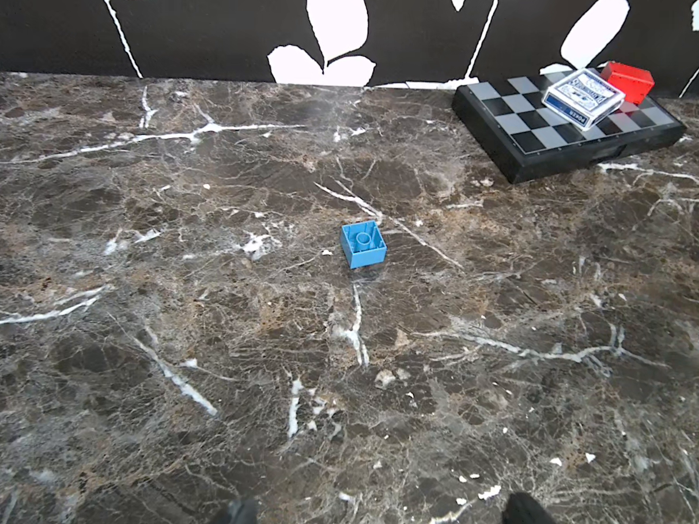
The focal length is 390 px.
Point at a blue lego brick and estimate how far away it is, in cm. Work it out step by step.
Pixel: (362, 239)
Edges: (358, 222), (368, 264)
Size in pixels = √((368 − 358)² + (264 − 222)²) = 43 px
Physical size ≈ 3.9 cm
Distance from the camera = focal length × physical size / size in pixels = 390 × 3.9 / 43 = 35.4 cm
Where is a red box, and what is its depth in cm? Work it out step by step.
Pixel: (631, 79)
Edges: (611, 61), (646, 95)
Size in pixels = √((646 − 611)² + (95 − 61)²) = 49 px
Physical size ≈ 6.2 cm
Distance from the camera = focal length × physical size / size in pixels = 390 × 6.2 / 49 = 49.3 cm
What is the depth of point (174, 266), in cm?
32.6
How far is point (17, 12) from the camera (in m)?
0.41
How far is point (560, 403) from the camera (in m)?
0.31
